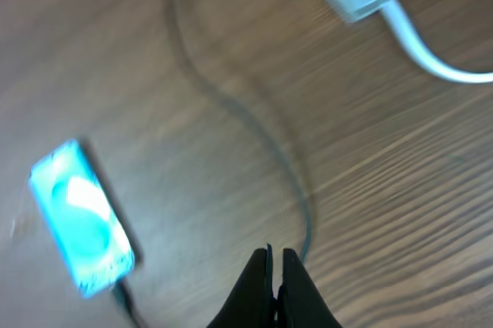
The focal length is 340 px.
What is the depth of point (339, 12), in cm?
31.2
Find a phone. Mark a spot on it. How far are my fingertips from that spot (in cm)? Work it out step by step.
Where the fingertips would meet: pixel (274, 264), depth ≈ 9.5 cm
Phone: pixel (91, 239), depth ≈ 33.5 cm
Ahead = object depth - fingertip depth = 33.5 - 9.5 = 24.0 cm
Right of the fingertips ≈ -18.5 cm
Down from the fingertips ≈ 6.4 cm
Distance = √(ahead² + right² + down²) = √(24.0² + (-18.5)² + 6.4²) = 31.0 cm
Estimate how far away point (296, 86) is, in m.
0.32
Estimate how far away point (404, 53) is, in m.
0.30
